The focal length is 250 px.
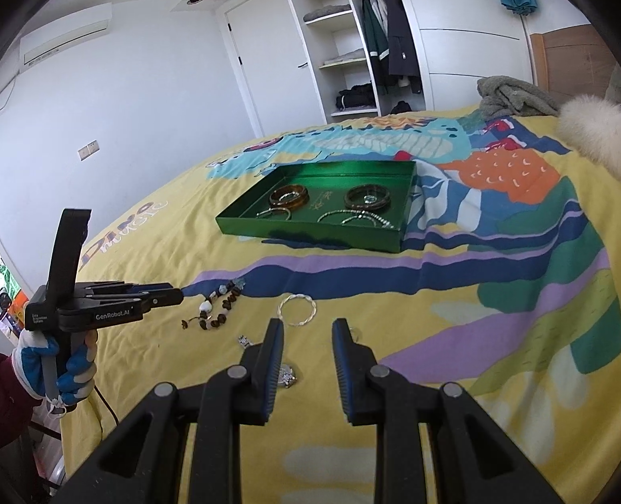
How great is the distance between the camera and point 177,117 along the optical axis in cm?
170.8

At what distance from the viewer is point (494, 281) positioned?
0.19 m

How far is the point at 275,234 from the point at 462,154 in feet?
1.46

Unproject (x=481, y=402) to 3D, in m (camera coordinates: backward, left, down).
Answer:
(-0.117, -0.121, 0.105)

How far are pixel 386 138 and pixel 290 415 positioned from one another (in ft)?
2.23

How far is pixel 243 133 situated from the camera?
7.939ft

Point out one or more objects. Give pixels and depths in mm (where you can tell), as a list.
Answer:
- twisted silver bangle (297,309)
- open wardrobe (371,51)
- brown-and-white beaded bracelet (217,307)
- watch (288,377): 188 mm
- green tray (311,233): 319 mm

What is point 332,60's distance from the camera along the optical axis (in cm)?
138.3

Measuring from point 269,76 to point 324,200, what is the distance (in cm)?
236.0

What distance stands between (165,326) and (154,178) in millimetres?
1907

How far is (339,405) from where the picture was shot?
6.11 inches

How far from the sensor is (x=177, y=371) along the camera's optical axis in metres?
0.21

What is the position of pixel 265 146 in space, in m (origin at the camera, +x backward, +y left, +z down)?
(-0.958, 0.190, -0.447)

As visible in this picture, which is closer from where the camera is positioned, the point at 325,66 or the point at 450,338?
the point at 450,338

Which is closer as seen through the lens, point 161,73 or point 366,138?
point 366,138

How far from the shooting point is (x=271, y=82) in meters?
2.04

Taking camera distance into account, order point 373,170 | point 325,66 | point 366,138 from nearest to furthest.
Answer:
point 373,170 < point 366,138 < point 325,66

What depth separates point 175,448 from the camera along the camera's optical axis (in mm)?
48
